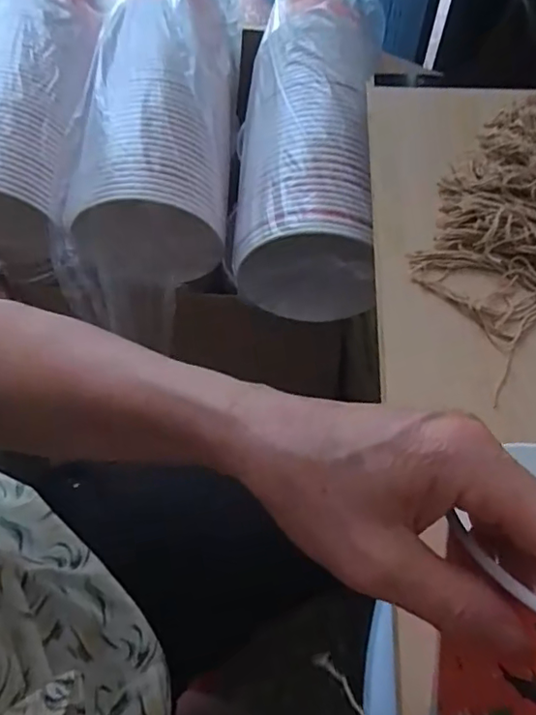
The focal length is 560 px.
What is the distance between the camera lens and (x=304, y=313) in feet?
2.15

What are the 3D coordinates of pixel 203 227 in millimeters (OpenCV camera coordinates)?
(-68, -138, 589)

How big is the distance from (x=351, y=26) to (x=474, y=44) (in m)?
0.96

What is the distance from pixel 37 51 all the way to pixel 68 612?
0.60 metres

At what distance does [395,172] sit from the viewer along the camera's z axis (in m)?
0.51

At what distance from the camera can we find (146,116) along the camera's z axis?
0.59 m

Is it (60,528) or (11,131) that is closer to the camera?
(60,528)

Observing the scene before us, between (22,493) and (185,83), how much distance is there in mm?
467

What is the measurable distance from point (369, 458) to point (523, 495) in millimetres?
51

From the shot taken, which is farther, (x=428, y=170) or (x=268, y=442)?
(x=428, y=170)

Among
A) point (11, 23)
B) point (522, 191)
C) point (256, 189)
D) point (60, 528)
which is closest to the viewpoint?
point (60, 528)

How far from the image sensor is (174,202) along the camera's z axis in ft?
1.85

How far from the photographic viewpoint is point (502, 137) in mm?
507

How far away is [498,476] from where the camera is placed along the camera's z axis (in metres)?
0.18

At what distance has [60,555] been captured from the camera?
414mm

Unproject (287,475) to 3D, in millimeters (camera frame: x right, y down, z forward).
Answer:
(7, 42, 202)

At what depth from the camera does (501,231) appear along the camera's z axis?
0.44 m

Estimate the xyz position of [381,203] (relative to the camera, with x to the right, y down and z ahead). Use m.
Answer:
(0.102, -0.138, 0.491)

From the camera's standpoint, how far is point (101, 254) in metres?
0.60

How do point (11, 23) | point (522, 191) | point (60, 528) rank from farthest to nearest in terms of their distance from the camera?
point (11, 23), point (522, 191), point (60, 528)

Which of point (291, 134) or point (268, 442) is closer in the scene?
point (268, 442)

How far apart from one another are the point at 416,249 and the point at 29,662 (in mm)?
389

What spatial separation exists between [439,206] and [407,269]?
74mm
